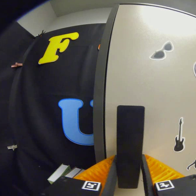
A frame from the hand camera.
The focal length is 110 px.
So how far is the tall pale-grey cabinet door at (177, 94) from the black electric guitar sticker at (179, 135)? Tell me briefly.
Best guess: 66 mm.
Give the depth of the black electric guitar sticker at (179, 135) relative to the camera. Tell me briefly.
Maybe 105 mm.
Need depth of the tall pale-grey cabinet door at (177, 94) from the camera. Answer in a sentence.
Its depth is about 112 mm.
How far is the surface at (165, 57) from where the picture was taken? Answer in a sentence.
It's roughly 120 mm from the lens.
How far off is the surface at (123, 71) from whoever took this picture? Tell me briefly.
Looks like 134 mm.
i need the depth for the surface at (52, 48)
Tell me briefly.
Somewhere near 665 mm.
